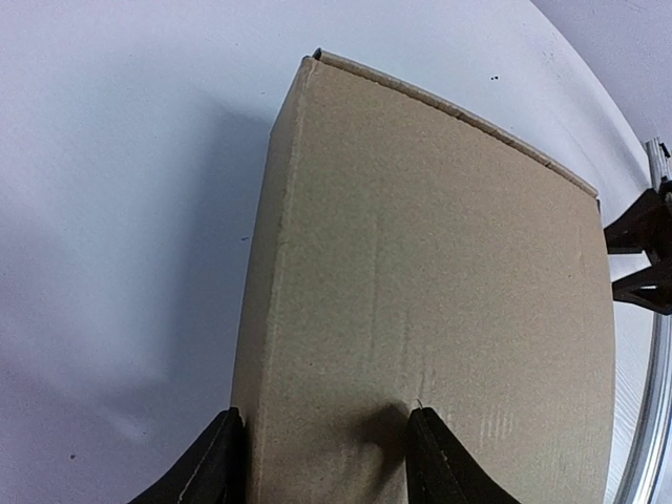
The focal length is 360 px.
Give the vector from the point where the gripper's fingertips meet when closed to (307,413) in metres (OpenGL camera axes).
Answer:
(-0.004, 0.013, 0.014)

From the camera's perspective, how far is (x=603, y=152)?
1.088 feet

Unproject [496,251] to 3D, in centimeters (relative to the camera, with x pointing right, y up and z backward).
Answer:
(5.9, -0.2, -11.6)

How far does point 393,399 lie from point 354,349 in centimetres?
1.8

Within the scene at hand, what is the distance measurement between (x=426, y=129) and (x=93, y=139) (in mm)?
139

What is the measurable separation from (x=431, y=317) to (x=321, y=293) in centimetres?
3.4

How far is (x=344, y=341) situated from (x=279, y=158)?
6.2cm

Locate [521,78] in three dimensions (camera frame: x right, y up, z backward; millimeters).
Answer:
(189, 162, -286)

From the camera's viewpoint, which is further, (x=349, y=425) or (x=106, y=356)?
(x=106, y=356)

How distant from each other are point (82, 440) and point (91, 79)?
161 millimetres

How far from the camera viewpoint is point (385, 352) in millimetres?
91

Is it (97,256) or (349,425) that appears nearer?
(349,425)

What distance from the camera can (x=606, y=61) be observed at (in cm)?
41.9

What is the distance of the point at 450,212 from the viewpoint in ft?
0.371

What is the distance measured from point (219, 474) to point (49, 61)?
19.8 centimetres

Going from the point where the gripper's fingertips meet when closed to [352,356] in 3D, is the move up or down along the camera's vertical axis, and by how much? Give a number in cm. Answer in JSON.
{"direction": "up", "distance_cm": 2.5}

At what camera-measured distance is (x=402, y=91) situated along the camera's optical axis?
4.83 inches

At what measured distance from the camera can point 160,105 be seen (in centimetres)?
14.7

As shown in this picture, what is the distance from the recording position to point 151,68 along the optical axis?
149 mm

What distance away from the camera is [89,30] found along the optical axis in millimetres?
140

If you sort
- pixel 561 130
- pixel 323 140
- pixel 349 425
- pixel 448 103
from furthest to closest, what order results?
pixel 561 130 > pixel 448 103 > pixel 323 140 > pixel 349 425

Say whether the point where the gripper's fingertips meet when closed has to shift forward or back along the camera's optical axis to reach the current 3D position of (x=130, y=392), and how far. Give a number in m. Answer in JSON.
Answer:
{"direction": "forward", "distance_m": 0.021}

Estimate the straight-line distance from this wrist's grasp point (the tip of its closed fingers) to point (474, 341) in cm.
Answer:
5.2

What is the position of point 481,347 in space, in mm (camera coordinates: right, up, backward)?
(49, -32, -103)

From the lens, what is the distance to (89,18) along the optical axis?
0.142 metres

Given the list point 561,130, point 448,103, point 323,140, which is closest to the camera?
point 323,140

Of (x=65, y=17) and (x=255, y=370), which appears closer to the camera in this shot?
(x=255, y=370)
